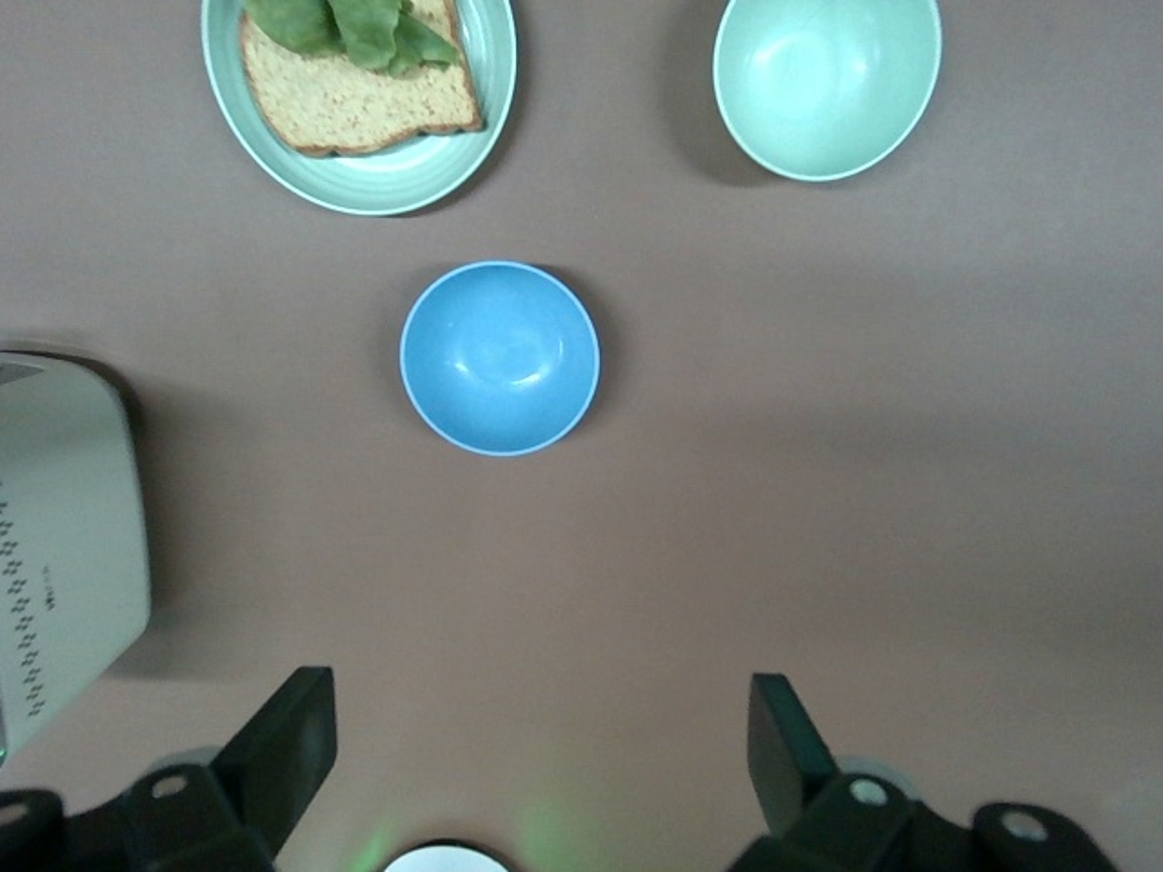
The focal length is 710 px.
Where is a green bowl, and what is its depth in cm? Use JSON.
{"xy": [825, 82], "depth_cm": 46.1}
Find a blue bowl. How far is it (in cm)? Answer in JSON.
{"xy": [498, 346], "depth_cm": 52.6}
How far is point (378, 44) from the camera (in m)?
0.42
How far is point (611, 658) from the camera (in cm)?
61.7
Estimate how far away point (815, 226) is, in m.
0.50
